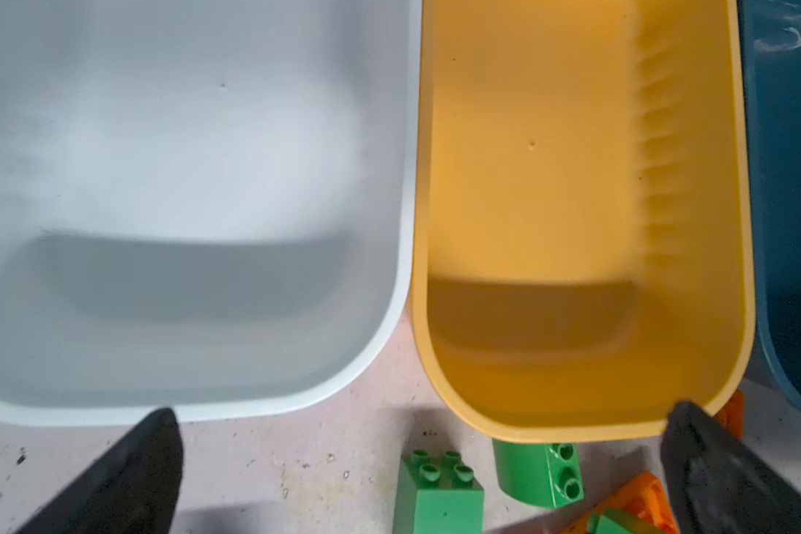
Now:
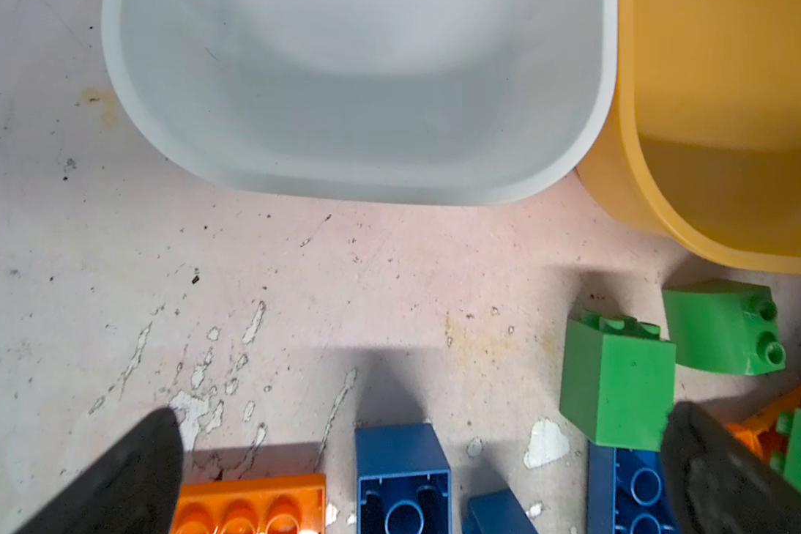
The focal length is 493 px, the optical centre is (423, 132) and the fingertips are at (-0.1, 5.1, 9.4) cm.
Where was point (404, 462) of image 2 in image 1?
out of view
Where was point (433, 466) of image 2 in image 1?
out of view
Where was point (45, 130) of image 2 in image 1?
out of view
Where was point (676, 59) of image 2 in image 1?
[504, 208]
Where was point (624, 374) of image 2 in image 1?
[436, 524]
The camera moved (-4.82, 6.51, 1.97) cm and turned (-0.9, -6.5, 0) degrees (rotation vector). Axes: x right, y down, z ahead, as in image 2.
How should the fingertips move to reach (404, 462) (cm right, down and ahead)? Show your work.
In image 1: out of view, so can't triangulate
Depth ≈ 17.6 cm
Right of the camera ≈ -0.6 cm
Down from the camera ≈ 11.0 cm
Offset = (right, down, depth) - fingertips = (-0.6, 11.0, 17.6) - (-0.1, 5.1, 9.4) = (-0.5, 5.9, 8.2) cm
Is that point where the fingertips would close? no
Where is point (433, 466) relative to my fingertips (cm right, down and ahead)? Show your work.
In image 1: out of view, so can't triangulate
Depth ≈ 17.4 cm
Right of the camera ≈ 0.4 cm
Down from the camera ≈ 11.0 cm
Offset = (right, down, depth) - fingertips = (0.4, 11.0, 17.4) - (-0.1, 5.1, 9.4) = (0.5, 5.9, 8.0) cm
Is that point where the fingertips would close? no
